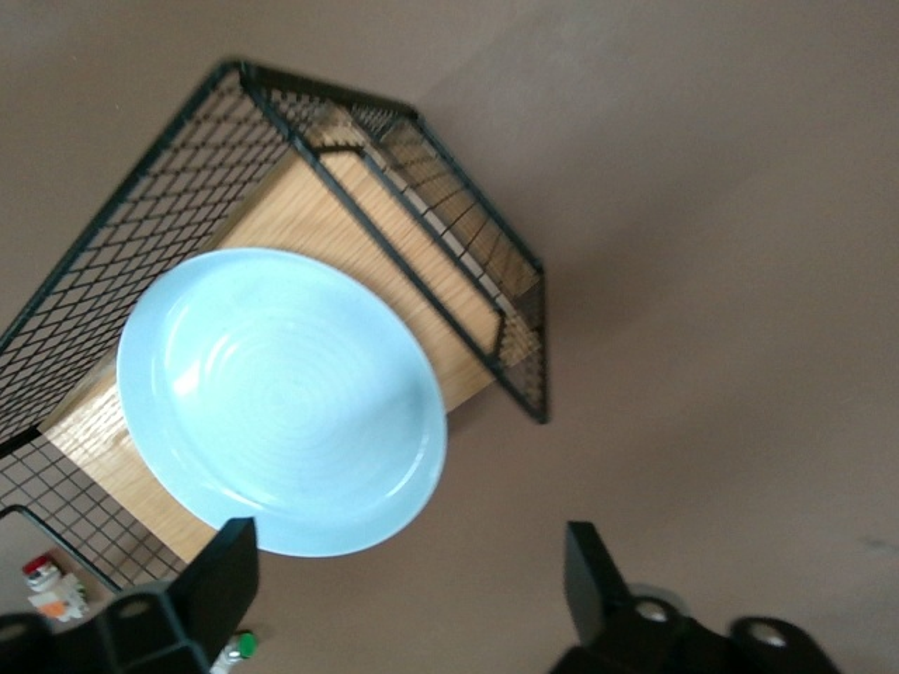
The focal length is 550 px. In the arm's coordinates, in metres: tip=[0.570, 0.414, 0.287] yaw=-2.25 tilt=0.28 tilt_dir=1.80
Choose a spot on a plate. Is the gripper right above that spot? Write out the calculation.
Plate: at (283, 403)
Where the gripper would land: (472, 371)
Offset right in the image ≈ -0.098 m
Offset up in the image ≈ -0.015 m
Image right, in the arm's axes = (cos(yaw), sin(yaw)) = (cos(-2.25), sin(-2.25)) = (-0.628, -0.778)
Image up, in the arm's axes = (-sin(yaw), cos(yaw)) = (0.778, -0.628)
Move = offset right × image right + offset up × image up = -0.098 × (-0.628, -0.778) + (-0.015) × (0.778, -0.628) = (0.050, 0.086) m
New position = tip + move = (0.570, 0.414) + (0.050, 0.086) = (0.620, 0.500) m
Length of the move = √(0.050² + 0.086²) = 0.099 m
Lined up (within 0.02 m)? 0.099 ≥ 0.02, so no
